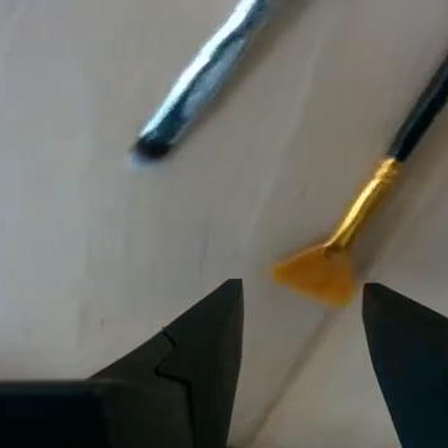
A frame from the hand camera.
the brush near (202,81)/the gold ferrule near (376,191) closer to jaws: The gold ferrule
